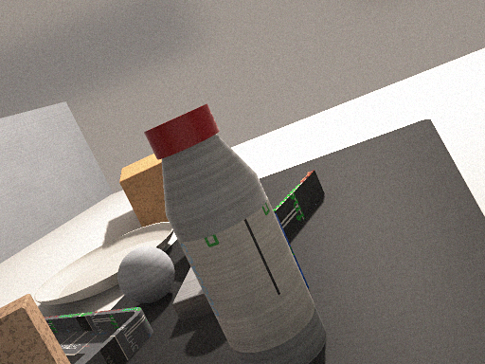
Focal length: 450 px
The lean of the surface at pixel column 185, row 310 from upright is 0 degrees.
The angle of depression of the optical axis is 11 degrees.
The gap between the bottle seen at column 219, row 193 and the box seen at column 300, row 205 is 10.8 cm.
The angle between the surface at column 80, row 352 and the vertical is 90 degrees.
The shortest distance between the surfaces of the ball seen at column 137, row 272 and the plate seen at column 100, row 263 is 4.6 cm.
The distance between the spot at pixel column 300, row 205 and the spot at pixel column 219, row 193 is 20.5 cm.
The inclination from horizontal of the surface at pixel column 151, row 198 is 90 degrees.
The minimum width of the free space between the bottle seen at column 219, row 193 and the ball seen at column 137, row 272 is 11.3 cm.
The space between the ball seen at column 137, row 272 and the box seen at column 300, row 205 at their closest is 7.5 cm.
